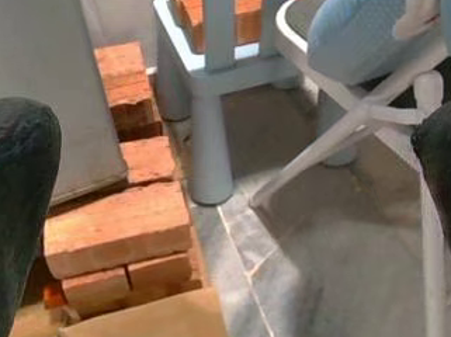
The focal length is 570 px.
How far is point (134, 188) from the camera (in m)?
0.843
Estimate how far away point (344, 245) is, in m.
0.944
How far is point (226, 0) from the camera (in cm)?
80.8
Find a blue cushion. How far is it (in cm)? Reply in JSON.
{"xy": [354, 47], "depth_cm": 54.3}
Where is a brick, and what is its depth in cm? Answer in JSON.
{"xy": [132, 225], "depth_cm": 79.7}
